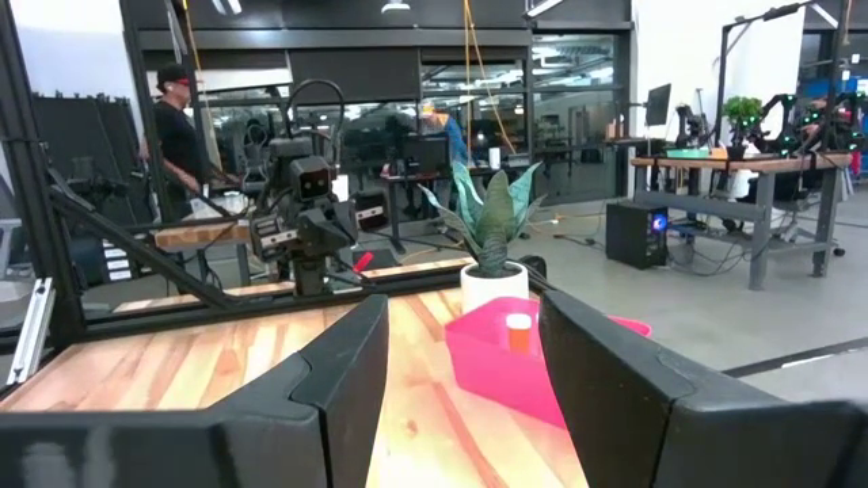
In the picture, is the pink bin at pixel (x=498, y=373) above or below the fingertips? below
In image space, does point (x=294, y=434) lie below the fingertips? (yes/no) yes
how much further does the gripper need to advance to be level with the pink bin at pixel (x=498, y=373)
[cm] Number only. 26.7
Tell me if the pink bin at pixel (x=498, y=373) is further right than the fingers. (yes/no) yes
